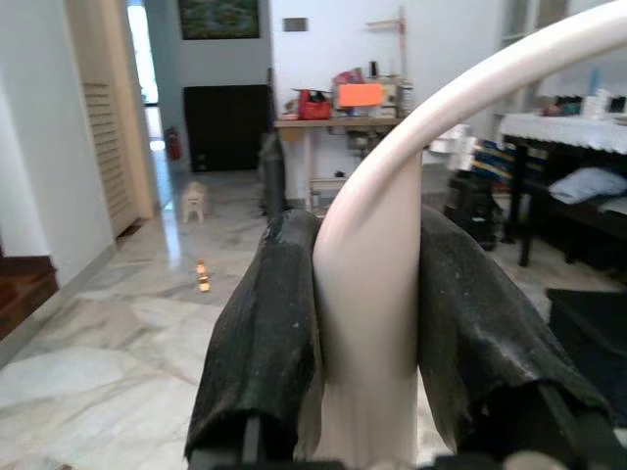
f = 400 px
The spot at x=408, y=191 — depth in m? ~0.065 m
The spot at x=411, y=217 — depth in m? ~0.064 m
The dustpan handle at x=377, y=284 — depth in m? ~0.069 m
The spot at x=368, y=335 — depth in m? ~0.074 m
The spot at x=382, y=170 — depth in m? ~0.062 m
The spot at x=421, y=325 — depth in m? ~0.072 m
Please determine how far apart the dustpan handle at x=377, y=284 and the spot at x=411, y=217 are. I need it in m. ~0.013 m
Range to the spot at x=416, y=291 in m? ~0.070 m
